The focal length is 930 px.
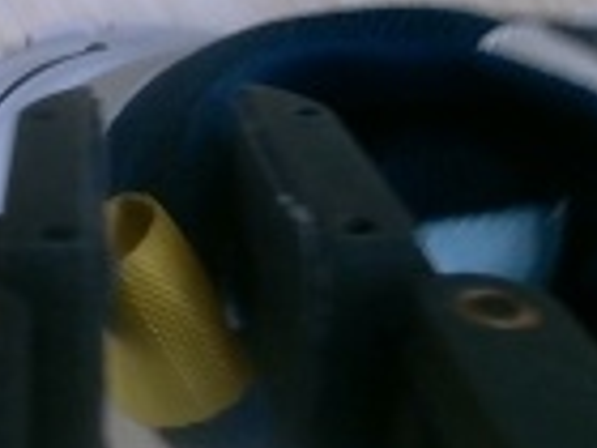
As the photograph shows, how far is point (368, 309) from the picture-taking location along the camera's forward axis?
0.078 meters

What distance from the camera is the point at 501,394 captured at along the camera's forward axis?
2.64 inches

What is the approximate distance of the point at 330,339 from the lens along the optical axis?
3.09 inches

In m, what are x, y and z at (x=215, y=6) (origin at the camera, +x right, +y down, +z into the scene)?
(-0.019, -0.049, 0.206)

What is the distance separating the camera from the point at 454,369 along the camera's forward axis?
70 mm

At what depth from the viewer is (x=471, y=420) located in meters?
0.067

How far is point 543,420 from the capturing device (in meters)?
0.065

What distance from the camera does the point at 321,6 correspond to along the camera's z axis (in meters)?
0.215

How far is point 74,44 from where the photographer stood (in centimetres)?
19.3

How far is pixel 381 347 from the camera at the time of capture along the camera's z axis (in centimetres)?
8.0
